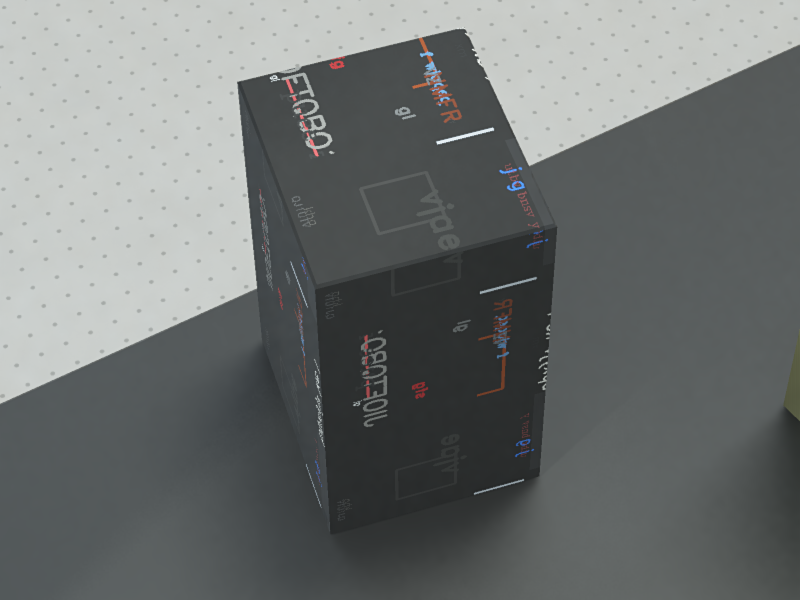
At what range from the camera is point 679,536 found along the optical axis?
2.305 feet

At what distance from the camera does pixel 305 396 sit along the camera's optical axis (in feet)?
2.225

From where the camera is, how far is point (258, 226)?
684 millimetres

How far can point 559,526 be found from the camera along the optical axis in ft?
2.313

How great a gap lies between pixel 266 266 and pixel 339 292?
84 millimetres

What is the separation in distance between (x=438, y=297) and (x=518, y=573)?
0.111 metres

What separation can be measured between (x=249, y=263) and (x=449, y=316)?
1.303 meters

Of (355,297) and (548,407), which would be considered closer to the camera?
(355,297)

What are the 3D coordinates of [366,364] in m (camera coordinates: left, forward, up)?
(0.009, 0.639, -0.018)

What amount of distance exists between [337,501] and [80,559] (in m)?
0.080

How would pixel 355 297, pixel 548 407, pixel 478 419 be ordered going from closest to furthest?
pixel 355 297 → pixel 478 419 → pixel 548 407

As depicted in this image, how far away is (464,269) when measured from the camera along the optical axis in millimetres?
619

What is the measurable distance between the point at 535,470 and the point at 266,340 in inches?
3.77

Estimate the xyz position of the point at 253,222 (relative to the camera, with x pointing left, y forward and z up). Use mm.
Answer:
(44, 693, 23)

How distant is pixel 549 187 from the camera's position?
785mm

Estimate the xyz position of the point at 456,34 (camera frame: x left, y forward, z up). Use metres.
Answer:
(-0.016, 0.658, 0.075)

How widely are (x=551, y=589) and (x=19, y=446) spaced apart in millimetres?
172

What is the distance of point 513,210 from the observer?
0.620m

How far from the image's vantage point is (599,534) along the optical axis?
703mm

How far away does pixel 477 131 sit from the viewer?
63.6 cm

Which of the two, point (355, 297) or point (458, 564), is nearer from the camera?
point (355, 297)

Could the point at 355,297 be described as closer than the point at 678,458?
Yes

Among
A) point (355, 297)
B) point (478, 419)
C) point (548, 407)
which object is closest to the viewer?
point (355, 297)
